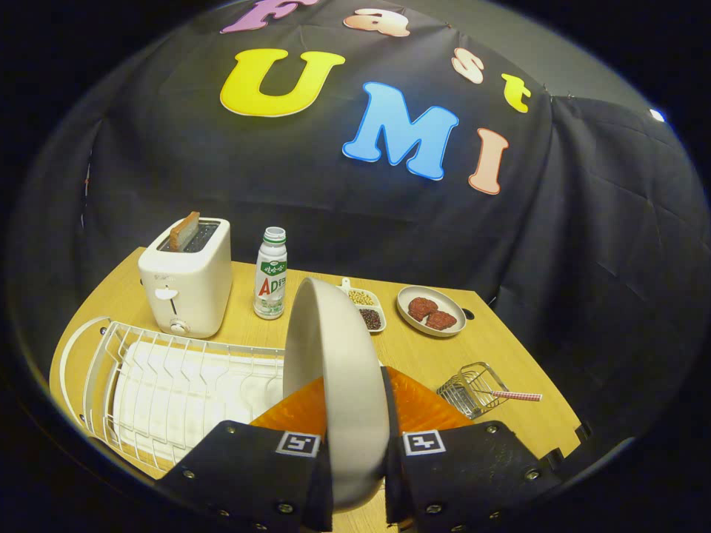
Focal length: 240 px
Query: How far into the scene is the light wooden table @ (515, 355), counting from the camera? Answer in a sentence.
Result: The depth of the light wooden table @ (515, 355) is 46 centimeters.
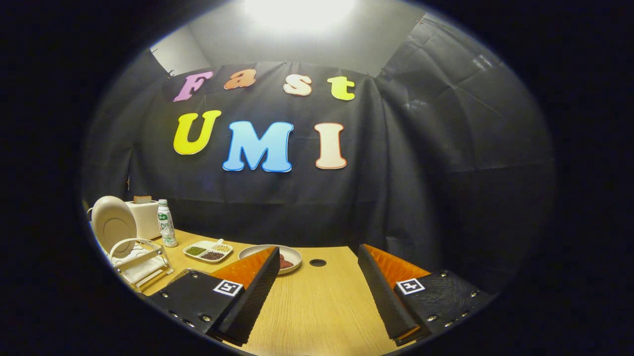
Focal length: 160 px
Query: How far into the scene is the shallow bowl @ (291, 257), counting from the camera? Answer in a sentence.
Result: The depth of the shallow bowl @ (291, 257) is 49 centimeters.
